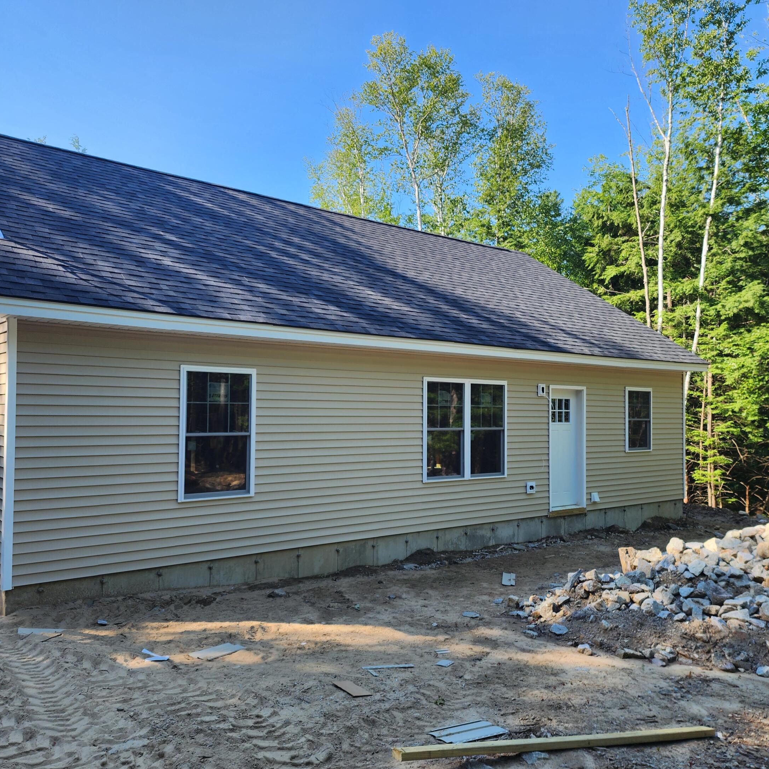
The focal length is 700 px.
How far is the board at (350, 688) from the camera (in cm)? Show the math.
Opposite edges: (335, 680), (367, 696)
Physical size ≈ 26.5 cm
Size in the image = √((367 - 335)² + (696 - 680)²) = 36 px
Distance = focal length × physical size / size in the image = 700 × 26.5 / 36 = 515.3 cm
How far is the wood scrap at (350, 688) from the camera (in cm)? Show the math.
Opposite edges: (335, 680), (367, 696)
Physical size ≈ 26.4 cm
Size in the image = √((367 - 335)² + (696 - 680)²) = 36 px
Distance = focal length × physical size / size in the image = 700 × 26.4 / 36 = 513.3 cm
